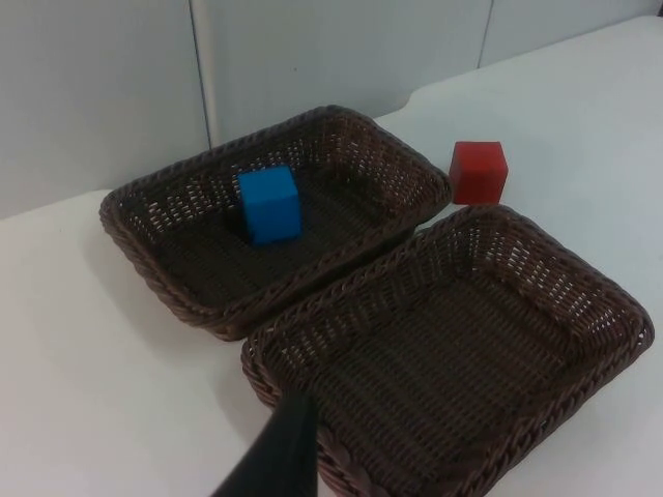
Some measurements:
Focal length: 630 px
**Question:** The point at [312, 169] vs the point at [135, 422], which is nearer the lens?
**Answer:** The point at [135, 422]

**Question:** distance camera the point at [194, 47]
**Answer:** 635 millimeters

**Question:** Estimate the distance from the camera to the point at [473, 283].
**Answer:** 593 millimeters

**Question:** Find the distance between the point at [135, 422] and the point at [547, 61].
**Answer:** 734 millimeters

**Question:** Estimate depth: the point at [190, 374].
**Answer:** 530 millimeters

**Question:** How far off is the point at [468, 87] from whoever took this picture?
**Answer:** 851 millimeters

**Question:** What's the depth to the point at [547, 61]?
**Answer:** 905 millimeters

